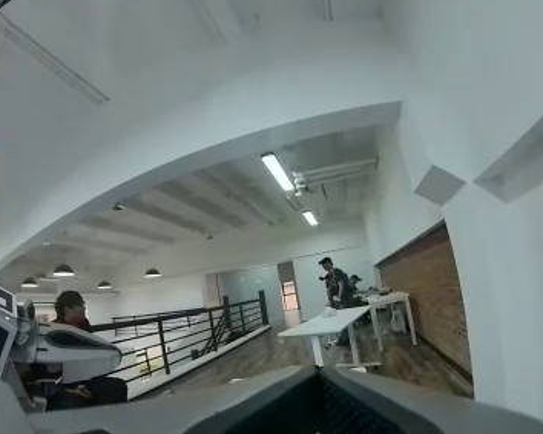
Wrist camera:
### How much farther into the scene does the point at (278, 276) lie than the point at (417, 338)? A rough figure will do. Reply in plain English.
by 9 feet

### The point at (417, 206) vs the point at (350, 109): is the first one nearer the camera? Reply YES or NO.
NO

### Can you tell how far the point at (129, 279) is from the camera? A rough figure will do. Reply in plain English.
Roughly 19 feet from the viewpoint.

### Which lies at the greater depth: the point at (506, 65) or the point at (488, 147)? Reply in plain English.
It's the point at (488, 147).

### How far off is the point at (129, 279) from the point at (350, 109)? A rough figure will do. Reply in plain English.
I get 21 feet.

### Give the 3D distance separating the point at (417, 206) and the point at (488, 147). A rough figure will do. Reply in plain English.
I'd say 4 feet.

